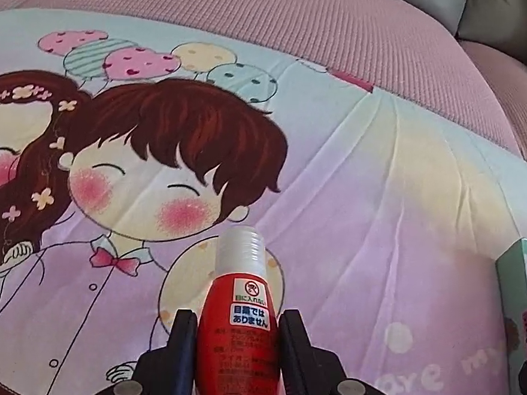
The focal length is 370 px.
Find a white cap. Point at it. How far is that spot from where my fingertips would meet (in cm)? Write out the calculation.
Where the fingertips would meet: at (233, 323), depth ≈ 13.1 cm
White cap: at (240, 251), depth ≈ 13.1 cm
Ahead = object depth - fingertip depth = 13.1 - 13.1 = 0.0 cm
Right of the fingertips ≈ 0.3 cm
Down from the fingertips ≈ -2.6 cm
Straight-line distance = √(ahead² + right² + down²) = √(0.0² + 0.3² + (-2.6)²) = 2.6 cm
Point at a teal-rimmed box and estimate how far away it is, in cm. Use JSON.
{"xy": [512, 263], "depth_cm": 20.3}
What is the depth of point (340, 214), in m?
0.22
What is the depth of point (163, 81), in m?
0.27
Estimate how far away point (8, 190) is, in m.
0.19
